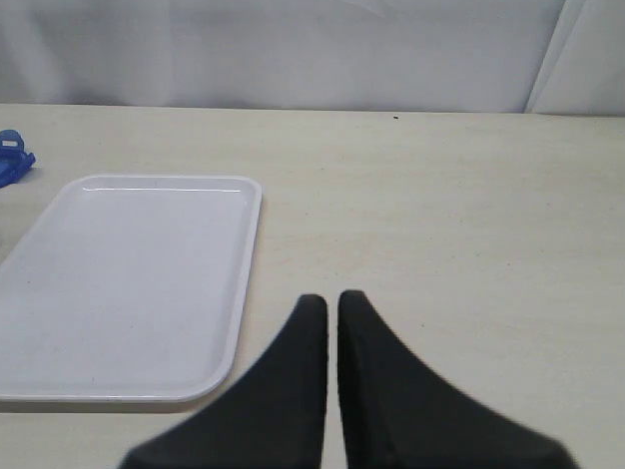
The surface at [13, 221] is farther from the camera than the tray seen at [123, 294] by 8 cm.
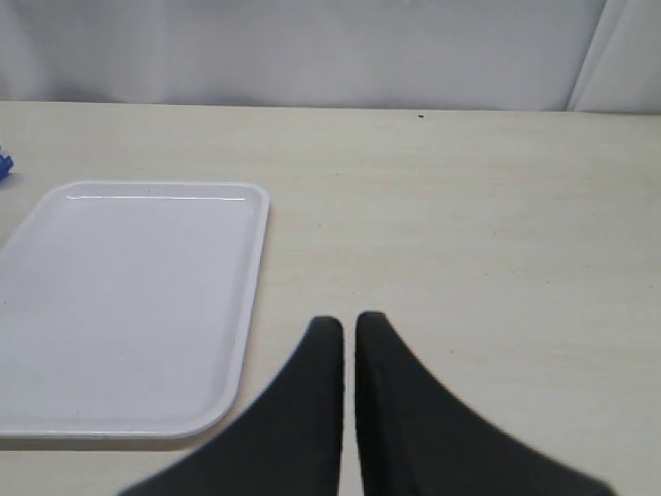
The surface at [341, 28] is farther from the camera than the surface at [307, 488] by 57 cm.
